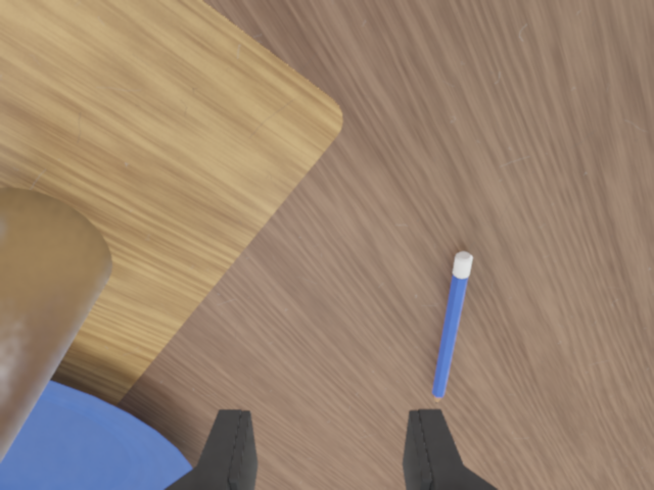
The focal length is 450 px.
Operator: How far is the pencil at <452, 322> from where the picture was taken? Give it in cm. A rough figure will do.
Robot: 23 centimeters.
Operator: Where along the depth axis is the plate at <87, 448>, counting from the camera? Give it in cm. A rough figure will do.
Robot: 32 centimeters.
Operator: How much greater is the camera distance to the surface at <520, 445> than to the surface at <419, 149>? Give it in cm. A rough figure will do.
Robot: 14 centimeters.
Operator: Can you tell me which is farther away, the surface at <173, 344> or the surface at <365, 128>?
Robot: The surface at <173, 344>.
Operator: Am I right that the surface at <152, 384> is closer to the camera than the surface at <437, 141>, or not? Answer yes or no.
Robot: No.
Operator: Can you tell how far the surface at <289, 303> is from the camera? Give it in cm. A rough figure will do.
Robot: 24 centimeters.
